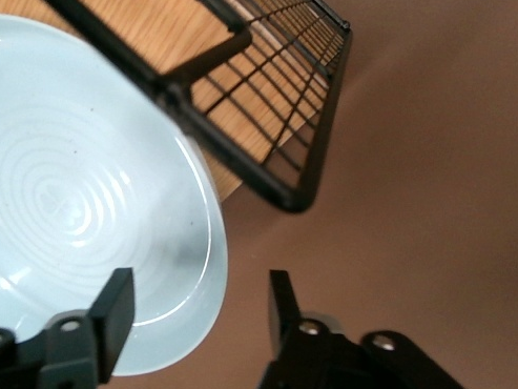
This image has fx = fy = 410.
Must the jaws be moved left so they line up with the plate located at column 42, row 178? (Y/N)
Y
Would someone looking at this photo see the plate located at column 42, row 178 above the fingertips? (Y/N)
Y.
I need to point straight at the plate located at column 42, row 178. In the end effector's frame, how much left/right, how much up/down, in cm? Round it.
Left 8 cm and up 4 cm.
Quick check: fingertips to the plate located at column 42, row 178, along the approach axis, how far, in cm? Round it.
About 3 cm.
